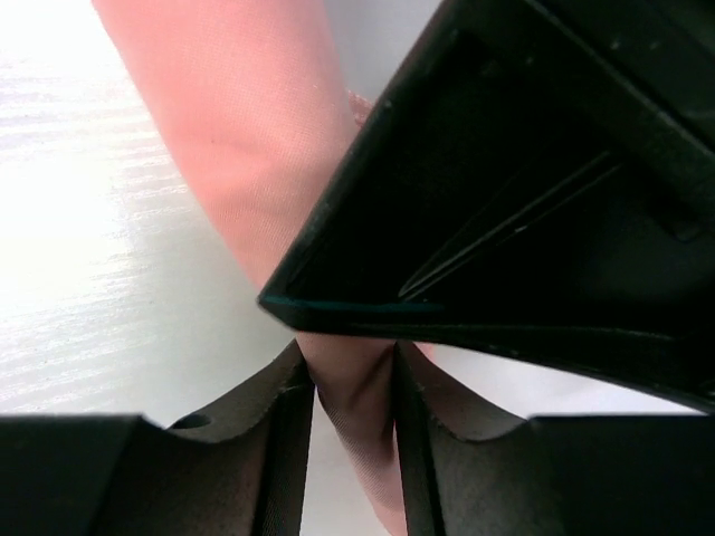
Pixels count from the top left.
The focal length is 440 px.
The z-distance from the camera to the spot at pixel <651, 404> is 24cm.
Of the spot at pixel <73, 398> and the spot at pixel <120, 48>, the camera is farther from the spot at pixel <73, 398>.
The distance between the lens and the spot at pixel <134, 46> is 11cm.
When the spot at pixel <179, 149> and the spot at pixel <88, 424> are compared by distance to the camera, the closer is the spot at pixel <88, 424>.
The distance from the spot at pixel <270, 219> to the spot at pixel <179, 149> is 3cm.
